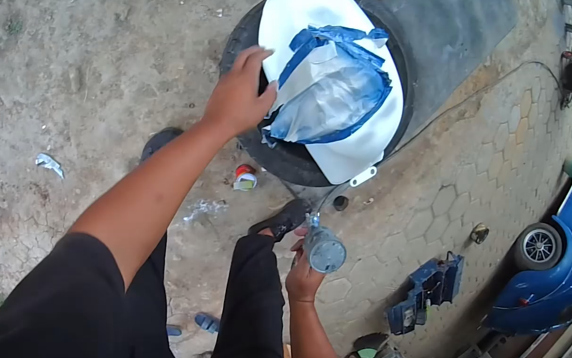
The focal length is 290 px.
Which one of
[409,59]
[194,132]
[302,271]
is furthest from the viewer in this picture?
[409,59]

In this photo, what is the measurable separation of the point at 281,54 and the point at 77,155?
83.7 cm

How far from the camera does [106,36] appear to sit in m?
0.715

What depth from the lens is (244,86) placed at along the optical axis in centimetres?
43.9

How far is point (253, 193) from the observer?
1.167 meters

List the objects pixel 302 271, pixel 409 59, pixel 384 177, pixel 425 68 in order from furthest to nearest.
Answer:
pixel 384 177
pixel 425 68
pixel 409 59
pixel 302 271

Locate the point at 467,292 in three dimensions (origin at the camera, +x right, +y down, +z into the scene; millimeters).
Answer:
(1738, 1077, 2202)

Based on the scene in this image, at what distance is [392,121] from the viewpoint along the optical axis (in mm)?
665

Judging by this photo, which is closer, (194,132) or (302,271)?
(194,132)

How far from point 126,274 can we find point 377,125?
0.581m

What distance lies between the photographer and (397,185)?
136.6 centimetres

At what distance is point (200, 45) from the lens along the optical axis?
844 millimetres

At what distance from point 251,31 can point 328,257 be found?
1.743ft

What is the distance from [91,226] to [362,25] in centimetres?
63.6

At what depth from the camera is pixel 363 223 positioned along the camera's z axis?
1391mm

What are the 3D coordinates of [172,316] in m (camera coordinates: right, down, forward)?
(-0.576, 0.720, 1.302)

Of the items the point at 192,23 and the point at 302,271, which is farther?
the point at 192,23

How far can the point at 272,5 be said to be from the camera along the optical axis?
571 millimetres

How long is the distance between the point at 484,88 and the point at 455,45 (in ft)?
1.207

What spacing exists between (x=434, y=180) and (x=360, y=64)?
3.519ft

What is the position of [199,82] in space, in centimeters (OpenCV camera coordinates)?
(-28.2, -32.0, 88.9)

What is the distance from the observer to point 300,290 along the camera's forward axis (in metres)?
0.530

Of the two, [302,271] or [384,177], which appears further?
[384,177]
